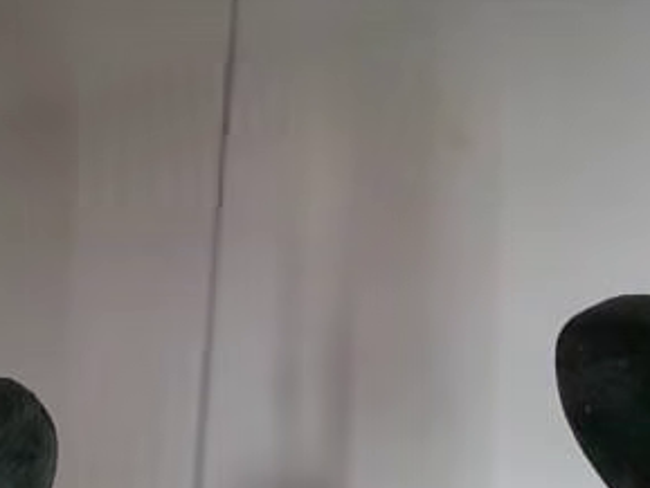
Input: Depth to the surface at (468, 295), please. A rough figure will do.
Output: About 62 cm.
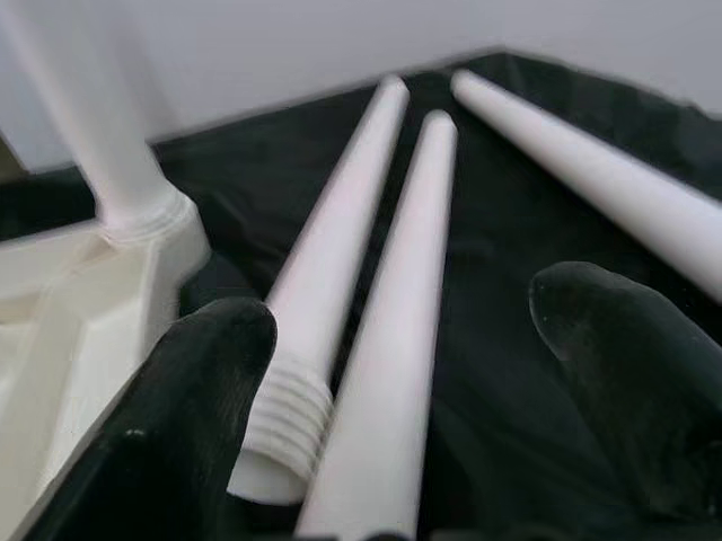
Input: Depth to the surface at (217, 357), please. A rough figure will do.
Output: About 7 cm.
